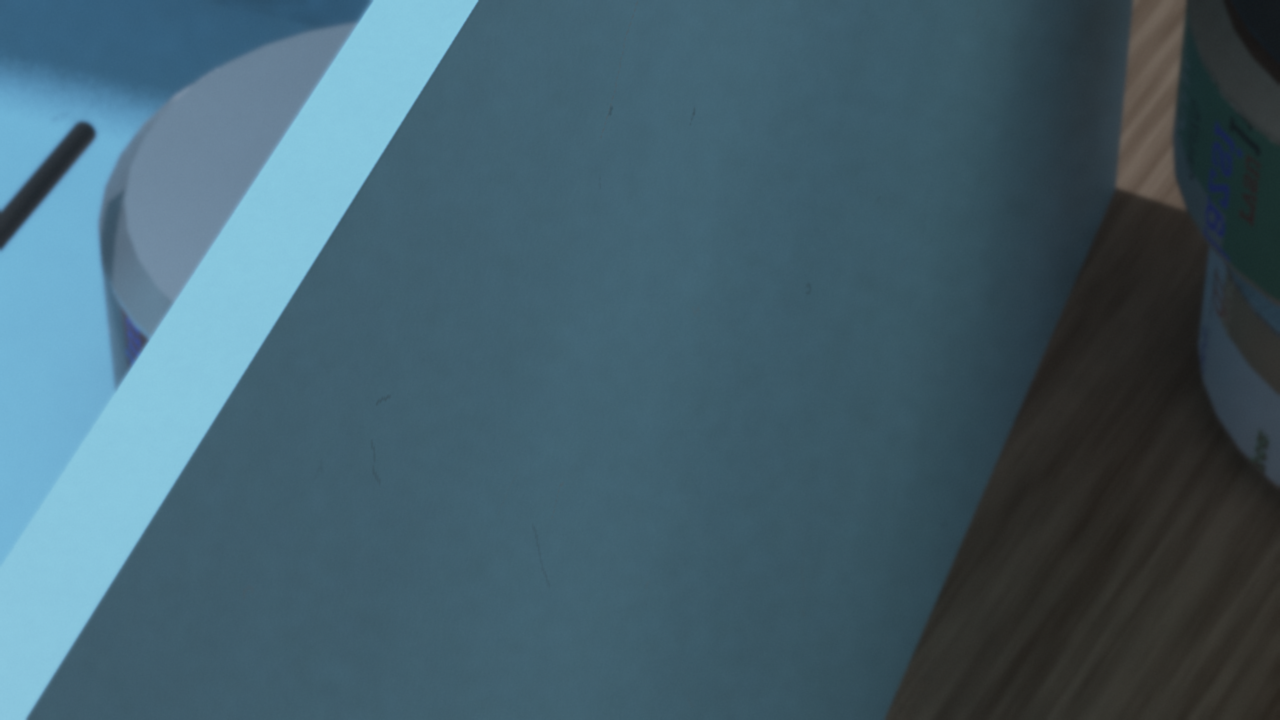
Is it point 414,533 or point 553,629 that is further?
point 553,629

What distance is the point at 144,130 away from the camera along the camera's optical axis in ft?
2.082

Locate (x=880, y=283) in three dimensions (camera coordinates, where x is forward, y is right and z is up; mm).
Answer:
(532, 29, 9)

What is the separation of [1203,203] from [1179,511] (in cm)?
4.7

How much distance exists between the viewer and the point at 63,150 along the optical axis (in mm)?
612

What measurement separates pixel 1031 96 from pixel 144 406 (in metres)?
0.291

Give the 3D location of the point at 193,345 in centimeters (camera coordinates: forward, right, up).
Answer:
(32.7, -3.3, 0.1)

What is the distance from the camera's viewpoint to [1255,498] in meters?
0.631

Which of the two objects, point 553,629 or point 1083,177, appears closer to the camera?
point 553,629

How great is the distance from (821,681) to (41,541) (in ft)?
0.823

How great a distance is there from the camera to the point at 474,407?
0.383 metres

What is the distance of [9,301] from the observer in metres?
0.658

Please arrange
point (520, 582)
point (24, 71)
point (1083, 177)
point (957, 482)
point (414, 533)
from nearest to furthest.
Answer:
point (414, 533), point (520, 582), point (957, 482), point (1083, 177), point (24, 71)

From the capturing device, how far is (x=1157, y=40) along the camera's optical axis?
70.8cm

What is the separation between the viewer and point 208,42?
70.3cm

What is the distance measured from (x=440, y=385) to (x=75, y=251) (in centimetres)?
30.2

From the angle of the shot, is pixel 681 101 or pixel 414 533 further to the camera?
pixel 681 101

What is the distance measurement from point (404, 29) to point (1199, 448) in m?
0.303

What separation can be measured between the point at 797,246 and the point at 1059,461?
15.9 centimetres

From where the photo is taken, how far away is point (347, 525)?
0.356 meters

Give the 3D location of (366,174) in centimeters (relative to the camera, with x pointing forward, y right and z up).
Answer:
(34.1, -2.1, 1.4)

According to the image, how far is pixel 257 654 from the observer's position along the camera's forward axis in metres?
0.342

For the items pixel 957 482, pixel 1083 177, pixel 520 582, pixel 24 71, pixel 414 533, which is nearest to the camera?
pixel 414 533
